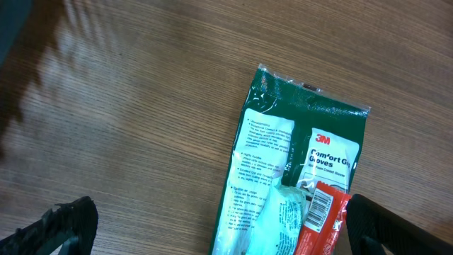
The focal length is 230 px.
How far does the hand have to reach forward to get level with the green packet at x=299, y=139 in cm? Number only.
Answer:
13.1
how much further forward from the fingertips to the red tube-like pack
(in cm) Number only.
Answer:
6.5
How far left or right of the fingertips is the green packet in cm?
Answer:
7.3 to the right
